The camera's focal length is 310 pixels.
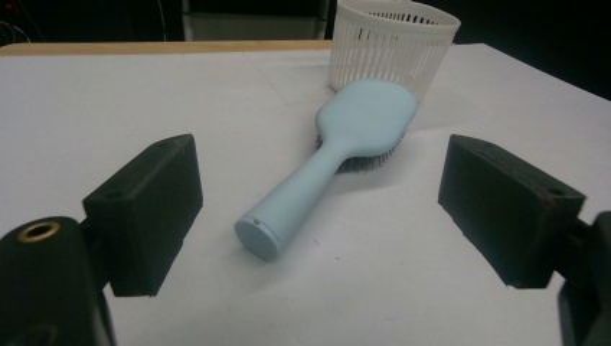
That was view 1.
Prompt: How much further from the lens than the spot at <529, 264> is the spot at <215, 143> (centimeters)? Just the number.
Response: 19.2

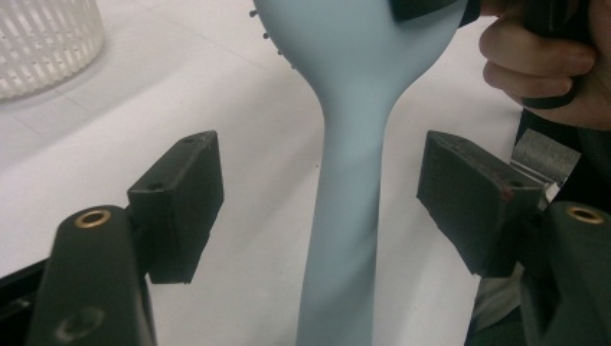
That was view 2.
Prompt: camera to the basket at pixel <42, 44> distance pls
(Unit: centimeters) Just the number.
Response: 20.0

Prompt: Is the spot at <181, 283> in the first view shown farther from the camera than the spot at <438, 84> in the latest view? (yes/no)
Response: No

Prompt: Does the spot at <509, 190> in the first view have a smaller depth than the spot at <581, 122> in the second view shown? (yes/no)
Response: Yes

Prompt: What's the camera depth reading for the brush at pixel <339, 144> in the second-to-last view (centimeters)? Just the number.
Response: 23.3

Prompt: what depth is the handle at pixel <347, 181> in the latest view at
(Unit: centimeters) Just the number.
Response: 10.5

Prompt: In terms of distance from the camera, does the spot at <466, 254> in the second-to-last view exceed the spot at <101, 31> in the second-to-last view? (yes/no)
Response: No

